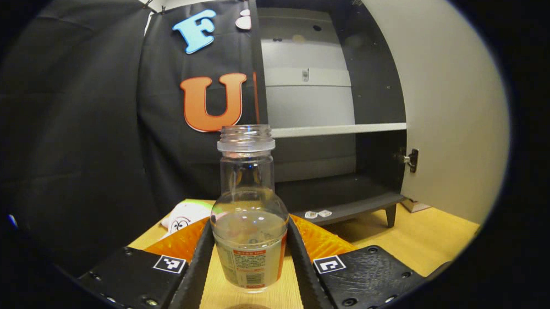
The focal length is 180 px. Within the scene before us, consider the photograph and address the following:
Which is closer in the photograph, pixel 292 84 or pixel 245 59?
pixel 292 84

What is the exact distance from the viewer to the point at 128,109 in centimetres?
55.5

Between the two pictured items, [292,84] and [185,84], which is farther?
[185,84]

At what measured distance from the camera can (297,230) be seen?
0.385ft

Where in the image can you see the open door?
[444, 105]

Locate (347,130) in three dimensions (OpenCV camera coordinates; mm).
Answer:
(131, -47, 294)

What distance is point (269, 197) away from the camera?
111 millimetres

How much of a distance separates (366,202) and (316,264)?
352 mm

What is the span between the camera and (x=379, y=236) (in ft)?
1.205

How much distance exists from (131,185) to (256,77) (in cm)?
74.2

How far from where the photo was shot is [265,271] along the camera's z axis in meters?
0.106

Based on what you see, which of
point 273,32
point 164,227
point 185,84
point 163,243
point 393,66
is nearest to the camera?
point 163,243

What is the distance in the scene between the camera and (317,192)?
0.447m

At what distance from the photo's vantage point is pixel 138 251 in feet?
0.198

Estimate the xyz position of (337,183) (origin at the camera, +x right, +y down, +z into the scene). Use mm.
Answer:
(186, 101, 494)

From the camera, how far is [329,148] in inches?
21.67

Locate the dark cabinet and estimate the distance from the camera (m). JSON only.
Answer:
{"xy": [323, 105], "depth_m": 0.554}

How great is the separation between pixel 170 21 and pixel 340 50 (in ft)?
3.112

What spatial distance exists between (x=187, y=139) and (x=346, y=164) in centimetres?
64.1
